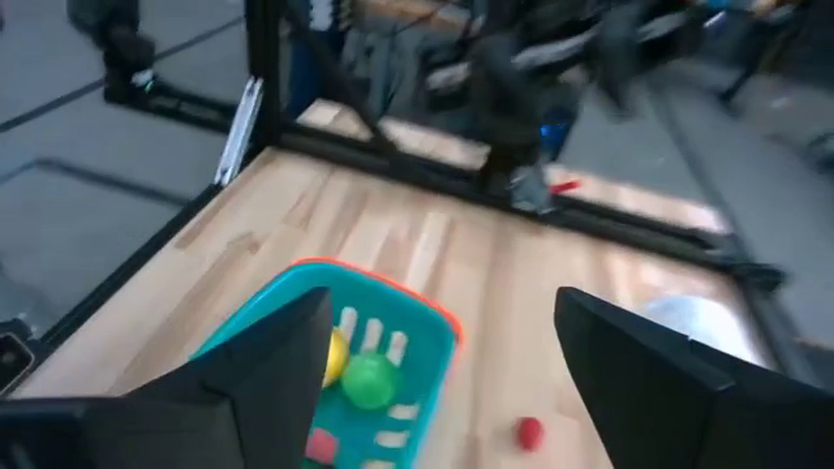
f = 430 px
**Question:** Down or up in the picture: which way must the yellow fruit seen at (340, 351) go to end up at the red fruit seen at (528, 429)?
**Answer:** down

**Question:** Tell me whether the red fruit seen at (528, 429) is left or right of the yellow fruit seen at (340, 351) in the image.
**Answer:** right

**Question:** After the gripper moves 10 cm in its pointing direction, are the fingertips short of the point level with the red fruit seen at (528, 429)? True or false?
**Answer:** true

